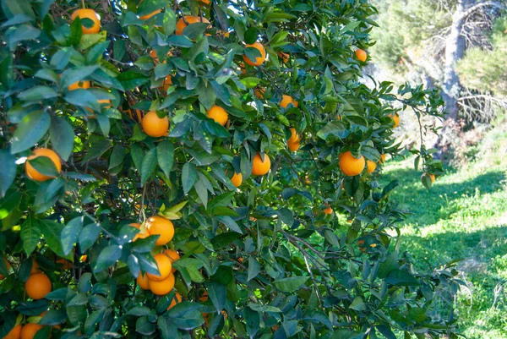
Which thing is bigger actually, the cluster of oranges at column 160, row 258 or the green leaf at column 62, row 137? the cluster of oranges
Let me know whether the orange fruit at column 37, row 173 exceeds 10 cm in width. (yes/no) no
Judging by the image, how wide do you think the green leaf at column 62, row 137 is? 5 cm
How much is the distance from the orange fruit at column 37, row 173 to the green leaf at column 62, row 137? 11 cm
